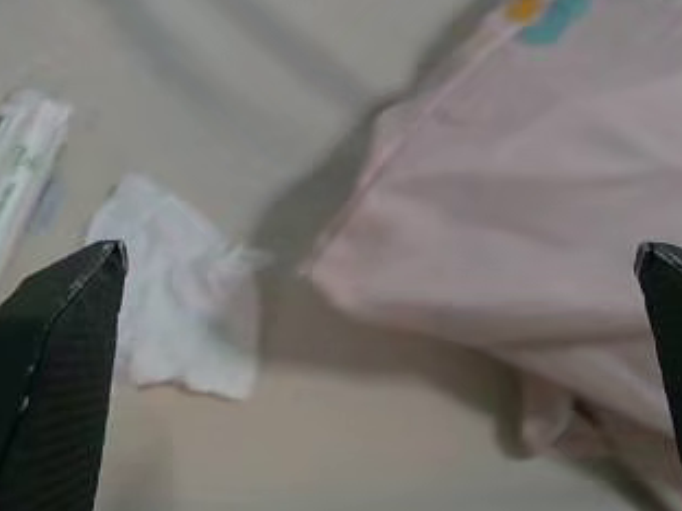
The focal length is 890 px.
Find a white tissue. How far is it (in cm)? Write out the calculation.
Pixel: (189, 319)
Edges: (167, 383), (178, 198)
Apparent size = √((178 - 167)² + (383 - 198)²) = 185 px
True size ≈ 7.6 cm
Depth = focal length × true size / apparent size = 890 × 7.6 / 185 = 36.6 cm
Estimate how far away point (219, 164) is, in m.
0.38
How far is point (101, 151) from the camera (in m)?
0.38
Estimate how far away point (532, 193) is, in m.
0.26
